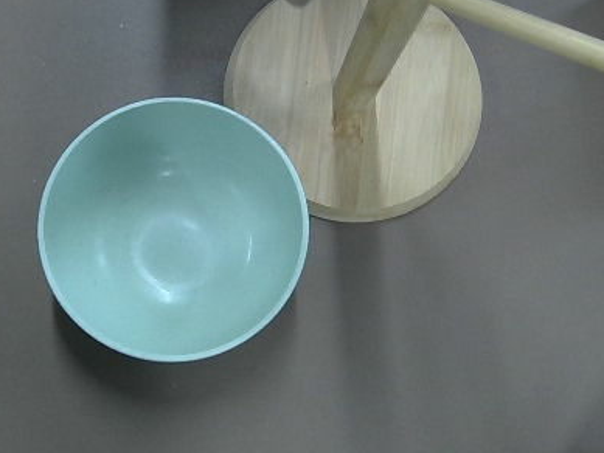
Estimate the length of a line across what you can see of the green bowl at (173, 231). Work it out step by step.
Physical span ≈ 13.3 cm
Edges: (38, 230), (308, 230)
Span in pixels = 308 - 38 = 270 px
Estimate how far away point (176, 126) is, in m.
0.382
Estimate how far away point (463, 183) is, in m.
0.418
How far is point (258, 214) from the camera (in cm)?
38.8
